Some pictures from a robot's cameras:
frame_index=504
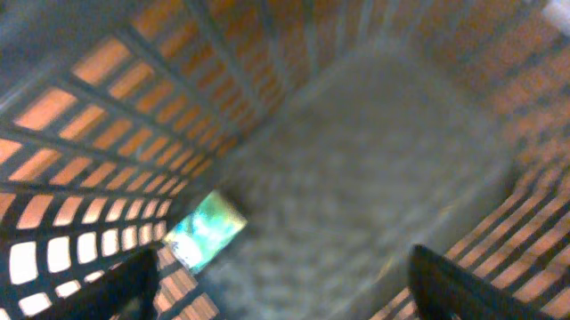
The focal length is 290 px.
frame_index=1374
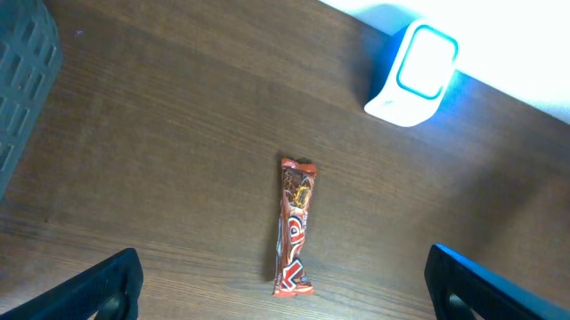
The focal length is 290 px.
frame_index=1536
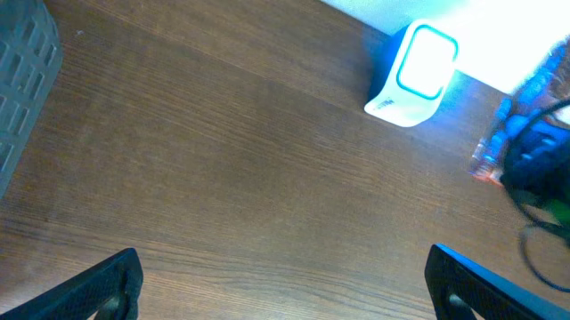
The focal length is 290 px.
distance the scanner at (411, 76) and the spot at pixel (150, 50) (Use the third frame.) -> 342 millimeters
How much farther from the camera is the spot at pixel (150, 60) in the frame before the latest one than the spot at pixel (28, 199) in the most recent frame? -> 51 millimeters
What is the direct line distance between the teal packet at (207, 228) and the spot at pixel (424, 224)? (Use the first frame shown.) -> 234 millimeters
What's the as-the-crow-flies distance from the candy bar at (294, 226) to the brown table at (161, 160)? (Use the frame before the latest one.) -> 182 millimeters
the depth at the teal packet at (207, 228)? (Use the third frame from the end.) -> 300 millimeters
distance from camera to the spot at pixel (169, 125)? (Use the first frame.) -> 220 millimeters
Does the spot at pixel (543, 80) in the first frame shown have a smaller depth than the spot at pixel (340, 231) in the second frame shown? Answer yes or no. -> yes
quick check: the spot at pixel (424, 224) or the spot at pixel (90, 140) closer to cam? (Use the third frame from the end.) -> the spot at pixel (90, 140)
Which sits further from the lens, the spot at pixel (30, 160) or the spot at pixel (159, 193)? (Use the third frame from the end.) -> the spot at pixel (159, 193)
